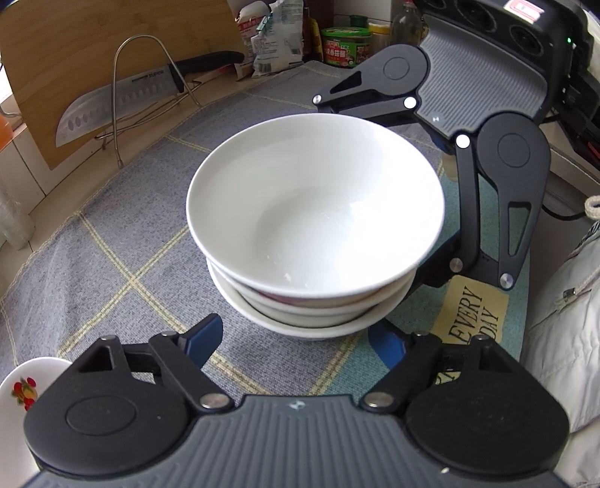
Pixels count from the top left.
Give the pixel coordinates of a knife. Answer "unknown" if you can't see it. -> (138, 91)
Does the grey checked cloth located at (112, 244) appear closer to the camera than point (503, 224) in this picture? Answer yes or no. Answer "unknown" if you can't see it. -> No
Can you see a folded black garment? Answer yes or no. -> No
